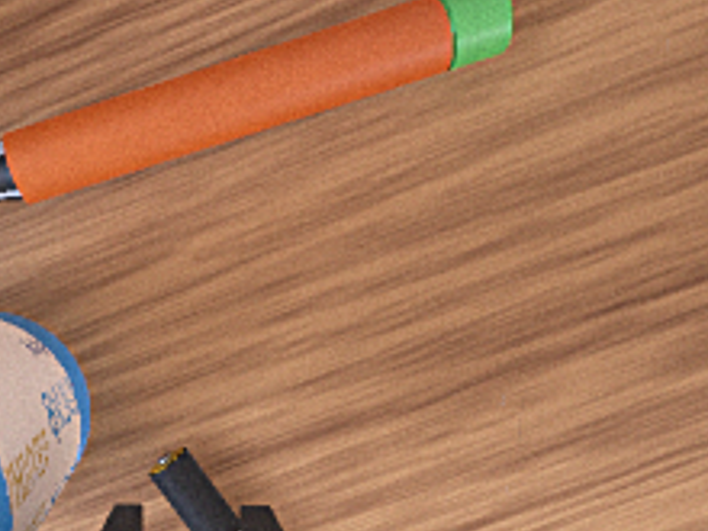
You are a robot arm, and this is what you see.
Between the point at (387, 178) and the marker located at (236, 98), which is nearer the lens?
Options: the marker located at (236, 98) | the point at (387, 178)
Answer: the marker located at (236, 98)
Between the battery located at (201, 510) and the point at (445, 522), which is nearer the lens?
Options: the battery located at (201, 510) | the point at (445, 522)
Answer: the battery located at (201, 510)
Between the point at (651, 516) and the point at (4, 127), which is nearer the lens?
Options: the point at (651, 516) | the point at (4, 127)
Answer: the point at (4, 127)
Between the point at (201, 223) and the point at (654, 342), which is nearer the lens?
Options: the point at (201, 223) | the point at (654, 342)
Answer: the point at (201, 223)
